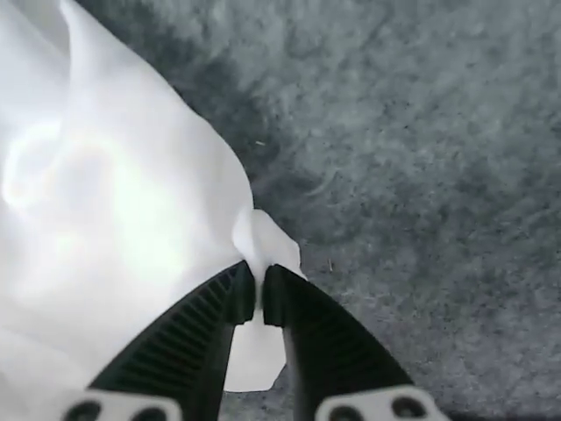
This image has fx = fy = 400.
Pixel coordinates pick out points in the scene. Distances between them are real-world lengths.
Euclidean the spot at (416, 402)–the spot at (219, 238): 85 mm
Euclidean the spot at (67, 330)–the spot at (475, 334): 174 mm
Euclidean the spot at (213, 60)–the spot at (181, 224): 56 mm
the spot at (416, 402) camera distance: 73 mm
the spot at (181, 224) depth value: 141 mm
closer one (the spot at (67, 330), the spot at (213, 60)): The spot at (213, 60)
